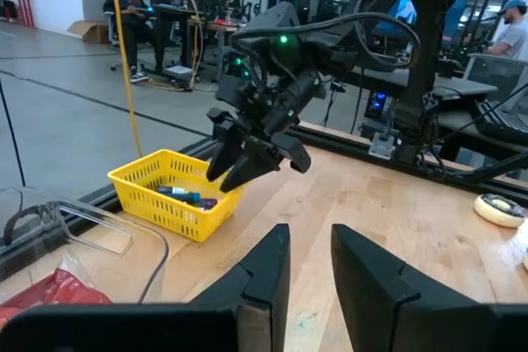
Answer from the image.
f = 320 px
Looking at the picture, what's the actual width of the yellow basket? -> Around 15.8 cm, I'd say.
I'd like to know which is nearer the camera: the dark sprinkled donut or the yellow basket. -> The yellow basket is closer.
